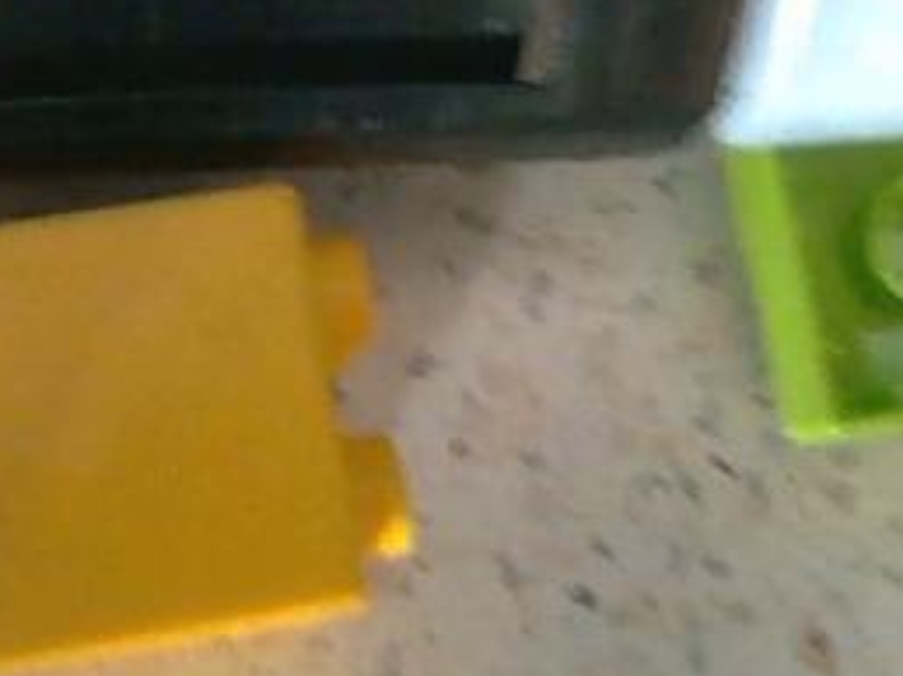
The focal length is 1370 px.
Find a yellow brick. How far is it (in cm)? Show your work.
Pixel: (78, 436)
Edge pixels: (61, 216), (127, 653)
Apparent size = √((127 − 61)² + (653 − 216)²) = 442 px
Actual size ≈ 3.1 cm
Distance from the camera = focal length × actual size / apparent size = 1370 × 3.1 / 442 = 9.6 cm
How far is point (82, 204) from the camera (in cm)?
13.0
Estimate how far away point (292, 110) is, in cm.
10.3
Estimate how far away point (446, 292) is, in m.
0.133
